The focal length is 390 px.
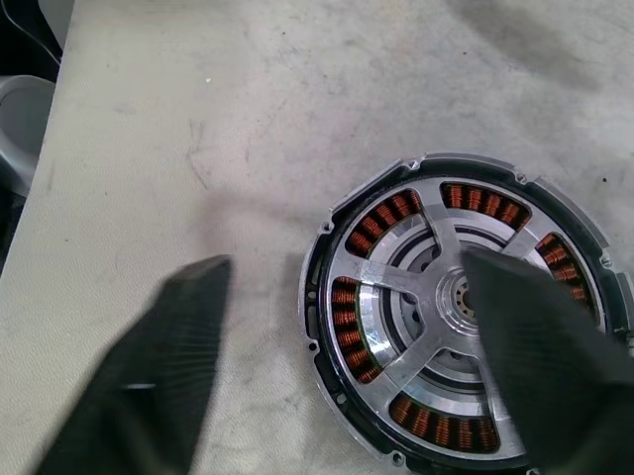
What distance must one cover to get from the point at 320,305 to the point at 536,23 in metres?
0.15

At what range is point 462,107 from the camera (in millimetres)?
154

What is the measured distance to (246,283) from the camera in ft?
0.43

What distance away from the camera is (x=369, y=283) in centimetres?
11.9

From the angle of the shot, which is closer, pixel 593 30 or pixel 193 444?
pixel 193 444

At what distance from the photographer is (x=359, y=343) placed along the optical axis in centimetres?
11.4

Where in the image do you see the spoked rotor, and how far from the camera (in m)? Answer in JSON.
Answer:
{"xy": [436, 298], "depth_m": 0.115}

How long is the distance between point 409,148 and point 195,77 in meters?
0.09

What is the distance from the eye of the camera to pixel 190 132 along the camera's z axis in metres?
0.15

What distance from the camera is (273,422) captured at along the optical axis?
0.393 ft

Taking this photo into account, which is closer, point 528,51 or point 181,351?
point 181,351

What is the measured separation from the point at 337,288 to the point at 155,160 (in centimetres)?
8.2

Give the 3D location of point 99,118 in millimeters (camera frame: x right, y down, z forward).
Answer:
(-81, -45, 148)

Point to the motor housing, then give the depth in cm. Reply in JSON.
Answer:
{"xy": [327, 397], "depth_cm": 10.8}

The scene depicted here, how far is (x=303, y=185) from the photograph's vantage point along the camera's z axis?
14.2 centimetres

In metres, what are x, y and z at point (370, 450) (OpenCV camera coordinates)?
(0.015, 0.057, 0.103)

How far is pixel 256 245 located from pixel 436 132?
0.269 ft

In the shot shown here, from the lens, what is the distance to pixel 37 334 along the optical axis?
0.416 feet

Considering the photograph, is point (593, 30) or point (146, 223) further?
point (593, 30)
